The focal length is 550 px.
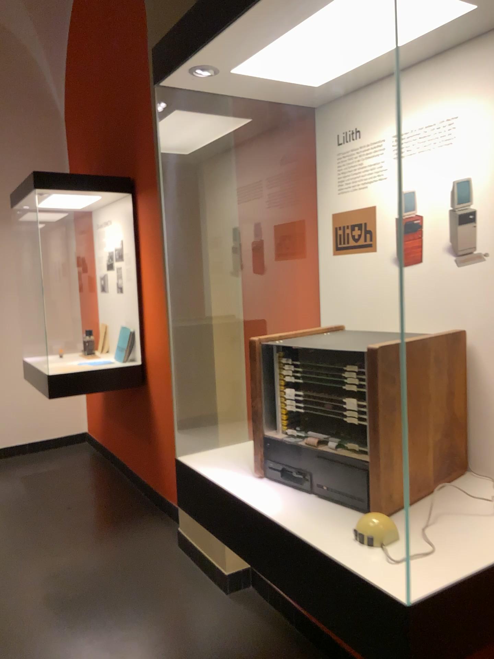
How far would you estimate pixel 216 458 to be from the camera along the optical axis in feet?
5.75

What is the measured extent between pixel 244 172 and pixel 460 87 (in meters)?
1.55

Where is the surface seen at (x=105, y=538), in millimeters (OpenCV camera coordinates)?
(-785, 1205, 3084)

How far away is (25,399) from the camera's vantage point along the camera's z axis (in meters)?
4.68

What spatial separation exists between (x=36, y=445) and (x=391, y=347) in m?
4.29

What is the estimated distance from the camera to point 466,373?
1.43 m

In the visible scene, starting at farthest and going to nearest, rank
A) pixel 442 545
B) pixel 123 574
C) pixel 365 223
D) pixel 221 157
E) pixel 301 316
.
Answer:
pixel 123 574, pixel 221 157, pixel 301 316, pixel 365 223, pixel 442 545

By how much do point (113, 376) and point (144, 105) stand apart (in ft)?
5.39

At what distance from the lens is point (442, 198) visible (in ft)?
4.72

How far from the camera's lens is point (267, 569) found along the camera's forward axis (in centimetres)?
122

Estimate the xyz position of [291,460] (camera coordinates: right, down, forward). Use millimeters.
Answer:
(112, 346, 1377)

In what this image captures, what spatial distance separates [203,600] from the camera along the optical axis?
245 centimetres

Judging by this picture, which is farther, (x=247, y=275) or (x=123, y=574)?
(x=123, y=574)

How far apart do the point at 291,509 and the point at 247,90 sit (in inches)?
44.7

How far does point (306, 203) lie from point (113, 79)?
240cm

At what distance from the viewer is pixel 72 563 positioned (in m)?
2.82

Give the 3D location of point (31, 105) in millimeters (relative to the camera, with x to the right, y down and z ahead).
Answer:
(-1806, -1819, 4633)

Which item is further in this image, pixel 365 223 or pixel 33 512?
pixel 33 512

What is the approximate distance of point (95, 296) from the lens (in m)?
4.28

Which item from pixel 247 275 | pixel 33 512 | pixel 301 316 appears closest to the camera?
pixel 301 316

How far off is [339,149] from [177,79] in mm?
585

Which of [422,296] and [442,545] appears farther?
[422,296]

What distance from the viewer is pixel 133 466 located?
3.92m
